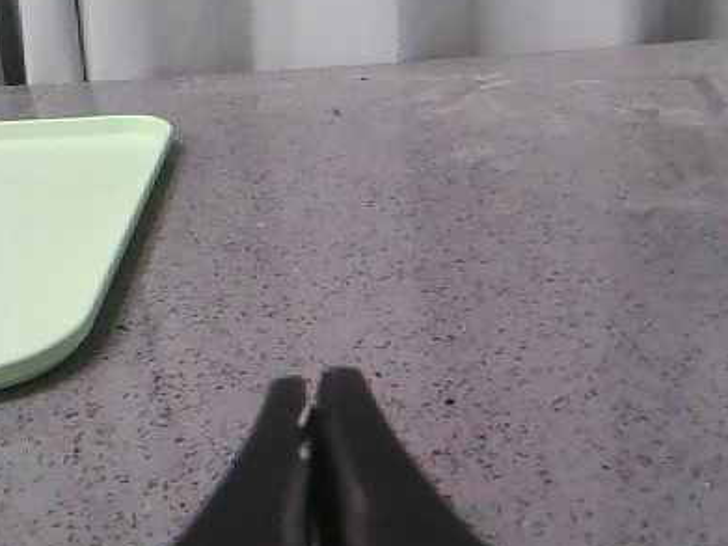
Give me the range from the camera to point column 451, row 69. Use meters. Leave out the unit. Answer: 0.636
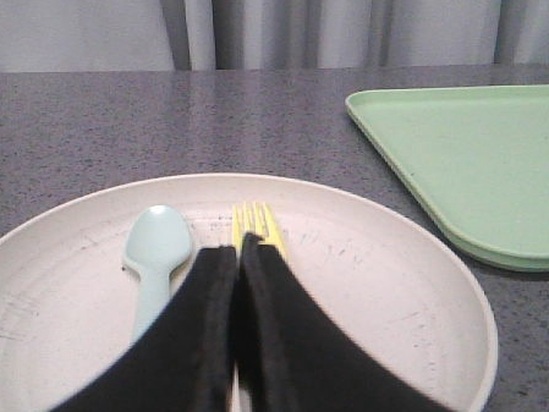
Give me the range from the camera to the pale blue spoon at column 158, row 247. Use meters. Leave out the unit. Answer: 0.285
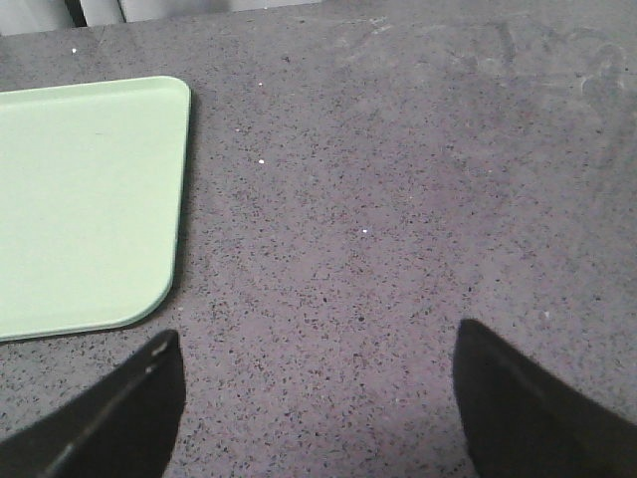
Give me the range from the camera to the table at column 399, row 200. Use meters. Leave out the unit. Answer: 0.373
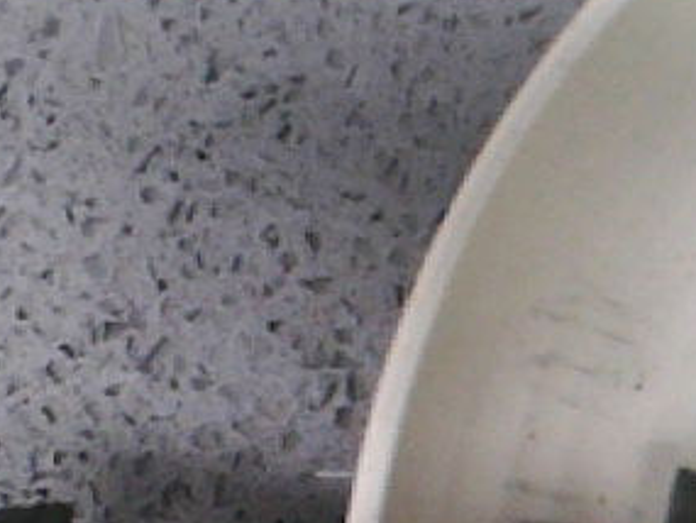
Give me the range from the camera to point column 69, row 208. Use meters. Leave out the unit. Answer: 0.145
